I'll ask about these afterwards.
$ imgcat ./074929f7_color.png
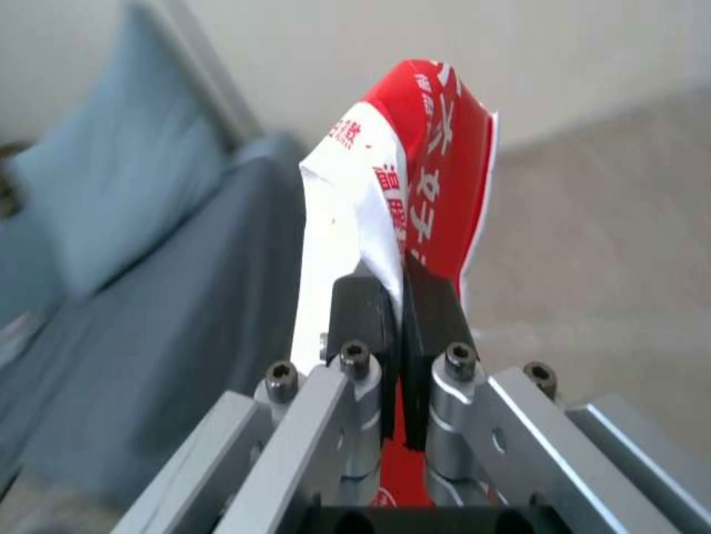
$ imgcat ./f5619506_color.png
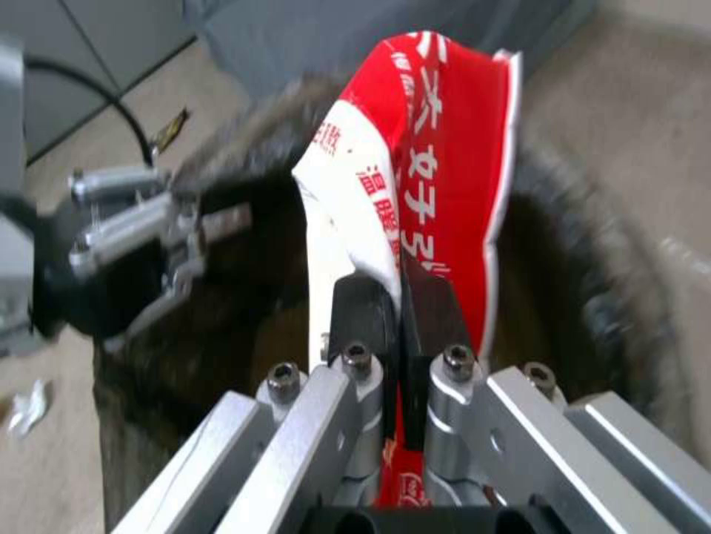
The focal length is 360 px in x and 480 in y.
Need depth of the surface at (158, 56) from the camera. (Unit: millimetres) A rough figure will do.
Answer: 1648 millimeters
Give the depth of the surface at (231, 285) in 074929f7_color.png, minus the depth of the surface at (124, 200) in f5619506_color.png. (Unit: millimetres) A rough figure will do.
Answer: 540 millimeters
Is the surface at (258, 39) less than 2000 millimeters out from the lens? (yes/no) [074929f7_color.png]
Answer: Yes
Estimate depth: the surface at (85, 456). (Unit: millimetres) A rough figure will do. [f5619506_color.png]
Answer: 673 millimeters
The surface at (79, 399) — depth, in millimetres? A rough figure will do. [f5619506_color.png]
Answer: 757 millimeters
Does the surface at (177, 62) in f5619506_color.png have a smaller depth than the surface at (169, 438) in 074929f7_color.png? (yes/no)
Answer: No
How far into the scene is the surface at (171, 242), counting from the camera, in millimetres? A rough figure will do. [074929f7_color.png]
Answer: 1044 millimeters
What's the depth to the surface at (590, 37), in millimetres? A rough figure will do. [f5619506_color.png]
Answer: 804 millimeters
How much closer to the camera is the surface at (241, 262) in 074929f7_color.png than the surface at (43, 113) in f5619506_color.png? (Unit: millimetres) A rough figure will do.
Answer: 681 millimeters
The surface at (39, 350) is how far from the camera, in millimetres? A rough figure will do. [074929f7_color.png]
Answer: 1231 millimeters
